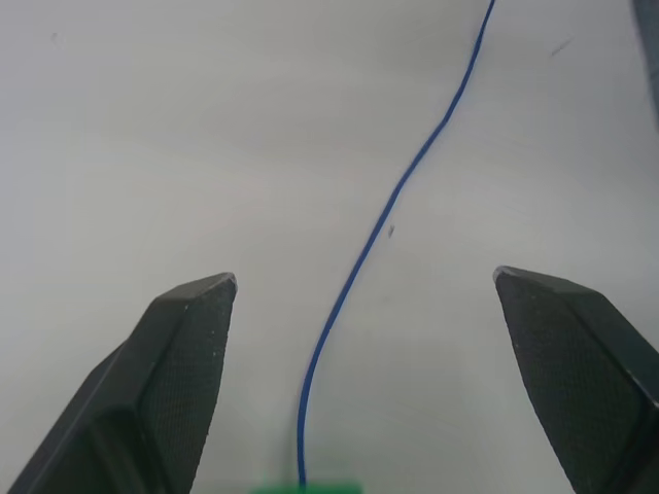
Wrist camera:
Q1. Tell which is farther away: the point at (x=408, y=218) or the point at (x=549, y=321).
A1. That's the point at (x=408, y=218).

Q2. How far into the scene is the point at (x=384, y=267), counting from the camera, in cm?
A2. The camera is 15.1cm from the point at (x=384, y=267).

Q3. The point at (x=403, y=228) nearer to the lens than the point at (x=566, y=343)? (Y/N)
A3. N

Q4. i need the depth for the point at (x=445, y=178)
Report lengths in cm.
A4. About 17.1cm.

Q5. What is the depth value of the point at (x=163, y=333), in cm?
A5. About 6.6cm.

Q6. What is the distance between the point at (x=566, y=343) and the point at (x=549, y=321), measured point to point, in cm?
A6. About 0.6cm apart.

